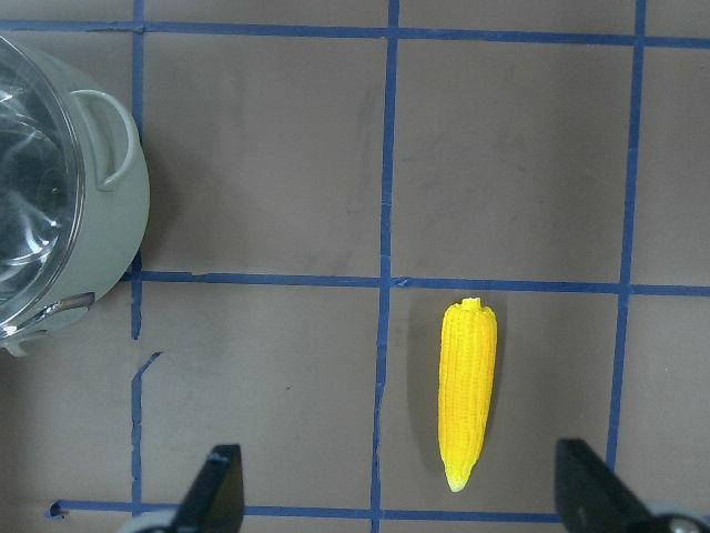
Input: Tell me the gap between the fingertips and the corn at (469, 328).
Output: 31.7 cm.
Input: How far must I translate sideways so my jaws align with the lid at (40, 161)?
Output: 29.1 cm left.
Input: Compute the distance along the gripper's forward axis from the finger tips to the lid at (40, 161).
Output: 29.9 cm.
